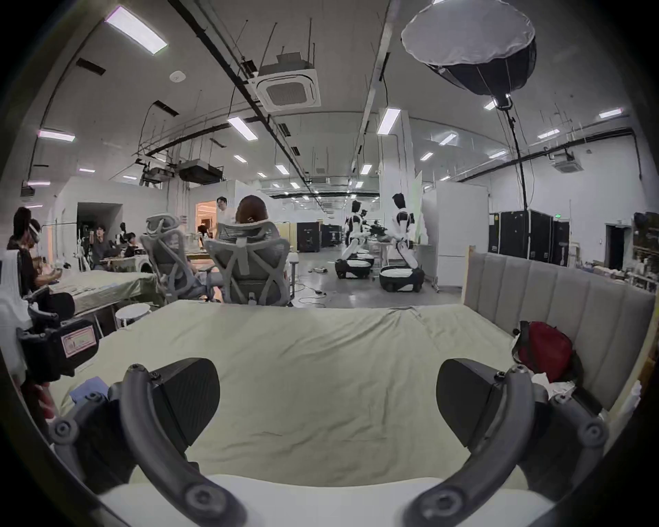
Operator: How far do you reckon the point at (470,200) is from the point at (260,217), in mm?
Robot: 3152 mm
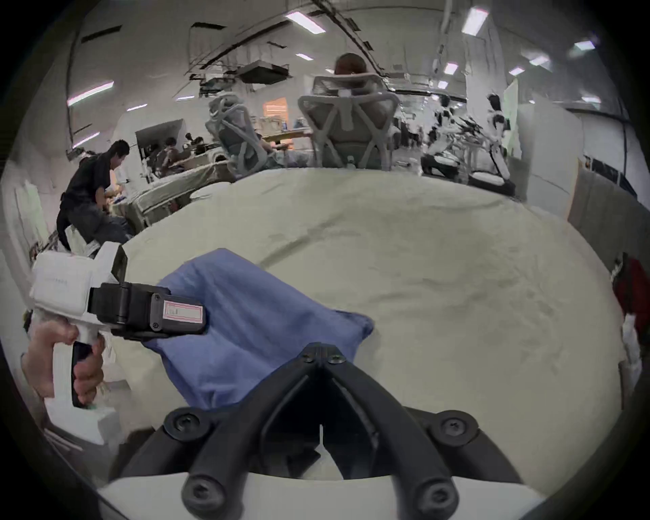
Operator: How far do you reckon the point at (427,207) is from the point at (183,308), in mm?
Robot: 601 mm
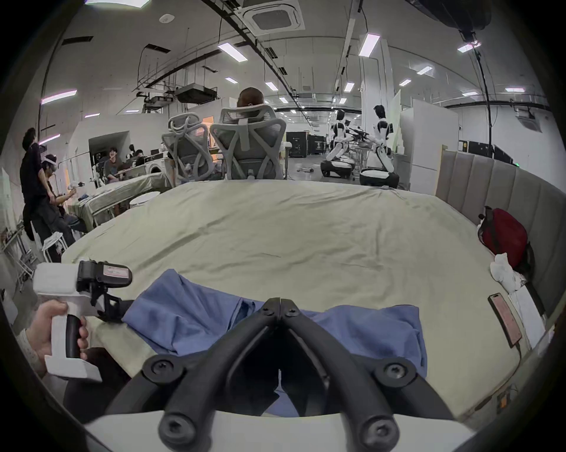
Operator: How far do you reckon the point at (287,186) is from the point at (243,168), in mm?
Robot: 458 mm
